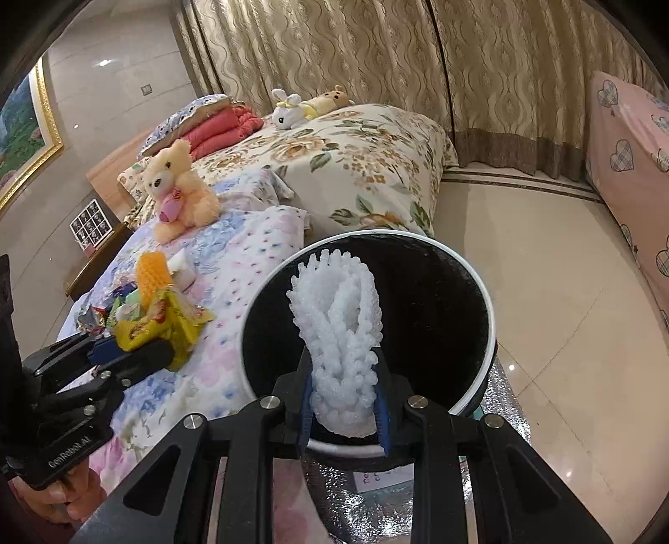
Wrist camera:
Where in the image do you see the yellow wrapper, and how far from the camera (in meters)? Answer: (167, 330), 0.236 m
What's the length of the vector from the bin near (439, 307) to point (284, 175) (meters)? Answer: 0.566
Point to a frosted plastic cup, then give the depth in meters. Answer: Not in this picture
